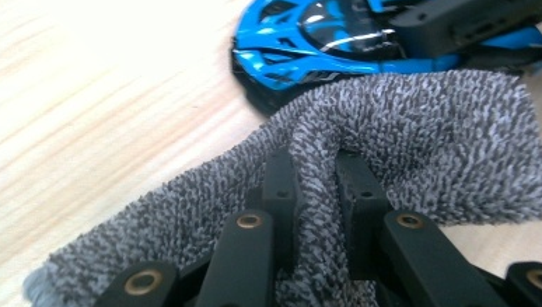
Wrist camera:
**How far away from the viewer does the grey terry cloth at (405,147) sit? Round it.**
The grey terry cloth at (405,147) lies at roughly 9 cm from the camera.

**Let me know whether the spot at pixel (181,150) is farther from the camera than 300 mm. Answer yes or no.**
no

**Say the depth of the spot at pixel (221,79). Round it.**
The depth of the spot at pixel (221,79) is 15 cm.

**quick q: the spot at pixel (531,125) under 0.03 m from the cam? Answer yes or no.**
no

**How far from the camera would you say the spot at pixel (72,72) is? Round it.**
Seen from the camera, the spot at pixel (72,72) lies at a depth of 15 cm.

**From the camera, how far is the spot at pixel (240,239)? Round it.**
The spot at pixel (240,239) is at a depth of 6 cm.

